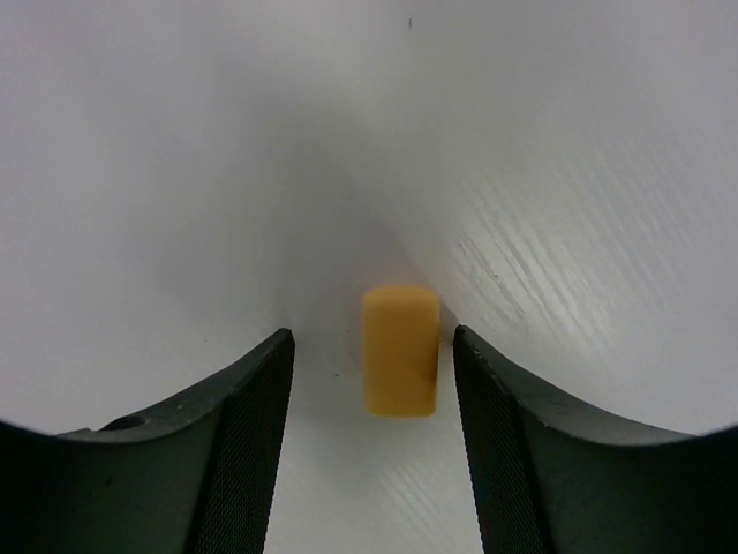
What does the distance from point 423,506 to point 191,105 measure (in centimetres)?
15.4

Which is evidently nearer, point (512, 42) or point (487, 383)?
point (487, 383)

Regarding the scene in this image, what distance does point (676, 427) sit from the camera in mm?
153

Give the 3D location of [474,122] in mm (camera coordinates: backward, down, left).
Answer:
(-137, -47, -30)

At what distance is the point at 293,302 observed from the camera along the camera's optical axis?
0.485 feet

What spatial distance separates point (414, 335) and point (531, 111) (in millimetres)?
76

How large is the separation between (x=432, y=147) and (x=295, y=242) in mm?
52

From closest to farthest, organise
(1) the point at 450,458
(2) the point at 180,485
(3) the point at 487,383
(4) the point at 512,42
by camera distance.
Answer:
1. (2) the point at 180,485
2. (3) the point at 487,383
3. (4) the point at 512,42
4. (1) the point at 450,458

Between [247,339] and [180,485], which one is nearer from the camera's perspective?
[180,485]

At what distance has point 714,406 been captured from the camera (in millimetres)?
151

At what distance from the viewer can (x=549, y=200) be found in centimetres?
14.0

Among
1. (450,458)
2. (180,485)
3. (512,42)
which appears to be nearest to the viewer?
(180,485)

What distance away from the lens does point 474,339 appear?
0.134 m

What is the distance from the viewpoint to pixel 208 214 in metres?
0.143

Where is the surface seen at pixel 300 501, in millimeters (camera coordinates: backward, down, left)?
(-161, 80, 27)

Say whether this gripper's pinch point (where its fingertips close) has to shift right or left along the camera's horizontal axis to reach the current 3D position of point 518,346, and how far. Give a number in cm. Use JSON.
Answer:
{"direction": "right", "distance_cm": 4.9}

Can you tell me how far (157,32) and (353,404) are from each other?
0.132 metres

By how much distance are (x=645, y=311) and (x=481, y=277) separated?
55 millimetres

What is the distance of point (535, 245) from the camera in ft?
0.469

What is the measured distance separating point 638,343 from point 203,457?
13.7cm

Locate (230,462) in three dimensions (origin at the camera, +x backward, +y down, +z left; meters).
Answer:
(-0.086, 0.035, 0.028)

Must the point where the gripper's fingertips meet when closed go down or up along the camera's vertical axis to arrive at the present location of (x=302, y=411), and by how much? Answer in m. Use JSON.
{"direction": "down", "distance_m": 0.027}

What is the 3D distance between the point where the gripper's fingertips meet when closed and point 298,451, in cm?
5.0

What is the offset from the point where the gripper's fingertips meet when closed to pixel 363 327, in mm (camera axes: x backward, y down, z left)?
(11, -4, 2)

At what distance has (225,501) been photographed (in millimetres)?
84

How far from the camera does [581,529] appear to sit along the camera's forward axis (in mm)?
61
